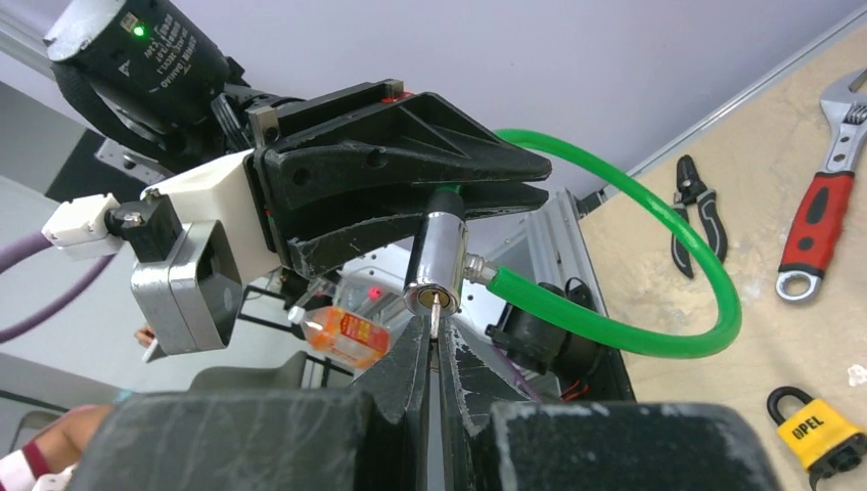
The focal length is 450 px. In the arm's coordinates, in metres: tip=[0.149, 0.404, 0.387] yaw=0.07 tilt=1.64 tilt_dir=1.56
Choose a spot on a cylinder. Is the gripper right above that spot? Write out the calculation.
Cylinder: at (435, 271)
Going straight down, the gripper lands: below the image
Error right in the image ≈ 0.006 m
Error up in the image ≈ 0.019 m
Image right, in the arm's axes = (cos(yaw), sin(yaw)) = (cos(0.07), sin(0.07)) = (0.998, 0.070)
Image up, in the arm's axes = (-sin(yaw), cos(yaw)) = (-0.070, 0.998)
Move = error right · image right + error up · image up = 0.006 · (0.998, 0.070) + 0.019 · (-0.070, 0.998) = (0.005, 0.019) m
Goal = tip + move = (0.149, 0.404) + (0.005, 0.019) = (0.154, 0.423) m
Length of the move = √(0.005² + 0.019²) = 0.01965 m
Lined up (within 0.02 m)? 0.01965 < 0.02, so yes
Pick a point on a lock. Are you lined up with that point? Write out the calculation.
Lock: at (826, 440)
Going straight down, the gripper lands: below the image
Error right in the image ≈ 0.040 m
Error up in the image ≈ 0.055 m
Image right, in the arm's axes = (cos(yaw), sin(yaw)) = (cos(0.07), sin(0.07)) = (0.998, 0.070)
Image up, in the arm's axes = (-sin(yaw), cos(yaw)) = (-0.070, 0.998)
Move = error right · image right + error up · image up = 0.040 · (0.998, 0.070) + 0.055 · (-0.070, 0.998) = (0.036, 0.058) m
Goal = tip + move = (0.149, 0.404) + (0.036, 0.058) = (0.185, 0.462) m
Length of the move = √(0.036² + 0.058²) = 0.068 m
Lined up (within 0.02 m)? 0.068 ≥ 0.02, so no
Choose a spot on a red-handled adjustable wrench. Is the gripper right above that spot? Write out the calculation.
Red-handled adjustable wrench: at (817, 224)
Going straight down, the gripper lands: below the image
Error right in the image ≈ 0.135 m
Error up in the image ≈ 0.224 m
Image right, in the arm's axes = (cos(yaw), sin(yaw)) = (cos(0.07), sin(0.07)) = (0.998, 0.070)
Image up, in the arm's axes = (-sin(yaw), cos(yaw)) = (-0.070, 0.998)
Move = error right · image right + error up · image up = 0.135 · (0.998, 0.070) + 0.224 · (-0.070, 0.998) = (0.119, 0.233) m
Goal = tip + move = (0.149, 0.404) + (0.119, 0.233) = (0.268, 0.637) m
Length of the move = √(0.119² + 0.233²) = 0.262 m
Lined up (within 0.02 m)? 0.262 ≥ 0.02, so no
